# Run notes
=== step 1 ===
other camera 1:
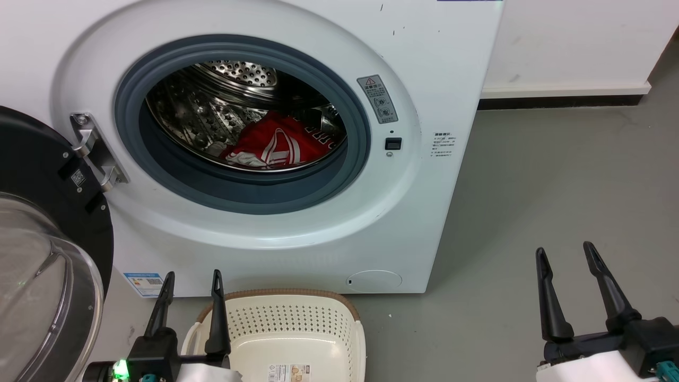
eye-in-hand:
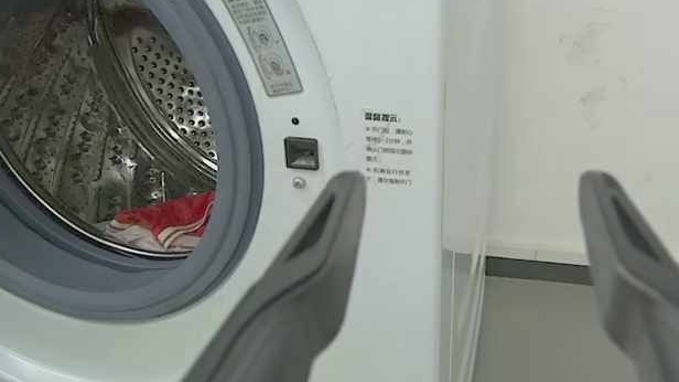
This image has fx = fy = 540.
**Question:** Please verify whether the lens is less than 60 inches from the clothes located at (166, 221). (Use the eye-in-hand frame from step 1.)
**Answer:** Yep.

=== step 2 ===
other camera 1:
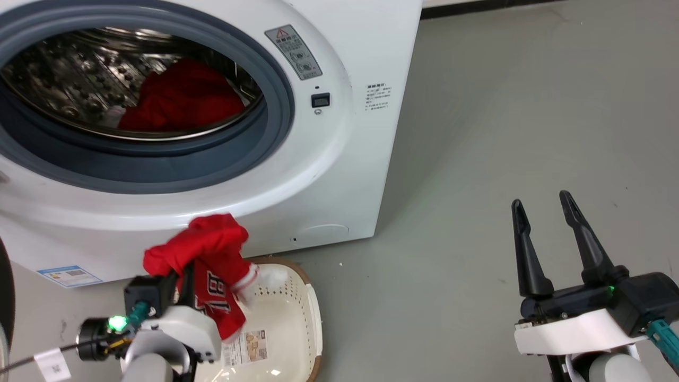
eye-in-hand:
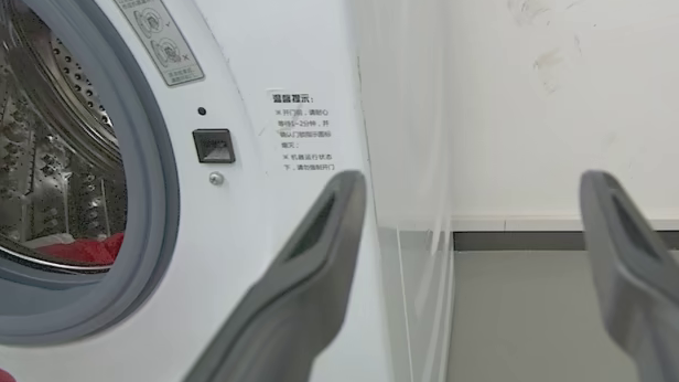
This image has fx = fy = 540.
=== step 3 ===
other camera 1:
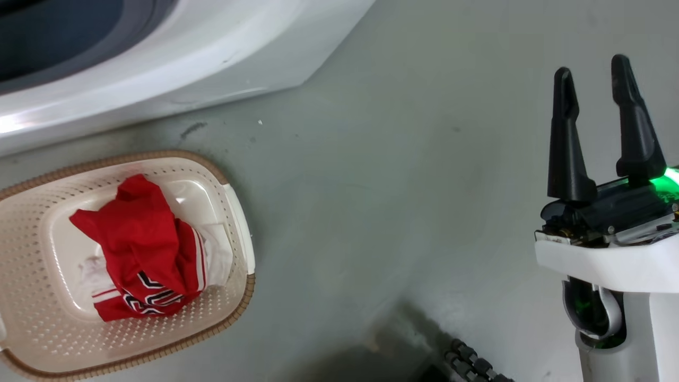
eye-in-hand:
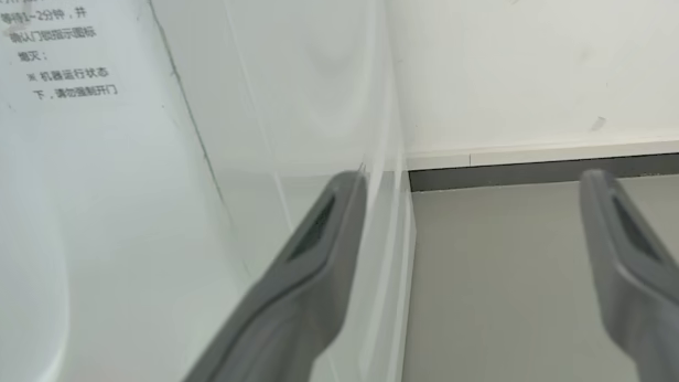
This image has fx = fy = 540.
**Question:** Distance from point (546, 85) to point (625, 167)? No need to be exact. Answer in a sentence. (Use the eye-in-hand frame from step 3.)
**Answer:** The distance from point (625, 167) to point (546, 85) is 8 inches.

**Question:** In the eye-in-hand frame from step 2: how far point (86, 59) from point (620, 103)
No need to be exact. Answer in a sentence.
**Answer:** The distance from point (86, 59) to point (620, 103) is 31 inches.

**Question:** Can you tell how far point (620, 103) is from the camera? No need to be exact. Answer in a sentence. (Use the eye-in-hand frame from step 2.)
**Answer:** The estimated depth of point (620, 103) from the camera is 33 inches.

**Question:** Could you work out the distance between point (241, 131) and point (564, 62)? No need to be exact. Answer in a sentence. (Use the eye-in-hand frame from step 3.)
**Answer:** The Euclidean distance from point (241, 131) to point (564, 62) measures 26 inches.

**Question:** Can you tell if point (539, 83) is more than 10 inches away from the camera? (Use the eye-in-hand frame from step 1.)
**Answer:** Yep.

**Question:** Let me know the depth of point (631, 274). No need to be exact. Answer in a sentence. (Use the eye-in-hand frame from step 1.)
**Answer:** In camera coordinates, point (631, 274) has a depth of 3 inches.

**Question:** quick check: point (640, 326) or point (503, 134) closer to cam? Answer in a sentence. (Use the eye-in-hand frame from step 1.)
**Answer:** Of point (640, 326) and point (503, 134), nearest the camera position is point (640, 326).

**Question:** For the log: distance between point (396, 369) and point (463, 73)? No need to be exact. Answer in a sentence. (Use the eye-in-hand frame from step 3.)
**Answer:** A string stretched from point (396, 369) to point (463, 73) would measure 18 inches.

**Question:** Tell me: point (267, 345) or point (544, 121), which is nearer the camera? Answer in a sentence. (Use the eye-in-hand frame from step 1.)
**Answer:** Of the two, point (267, 345) and point (544, 121), the one nearest the camera is point (267, 345).

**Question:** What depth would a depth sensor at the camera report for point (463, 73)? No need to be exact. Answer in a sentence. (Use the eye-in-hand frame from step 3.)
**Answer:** The camera sees point (463, 73) at a depth of 32 inches.

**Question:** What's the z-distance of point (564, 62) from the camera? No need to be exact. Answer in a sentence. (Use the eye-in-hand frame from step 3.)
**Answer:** Point (564, 62) lies at roughly 30 inches from the camera.

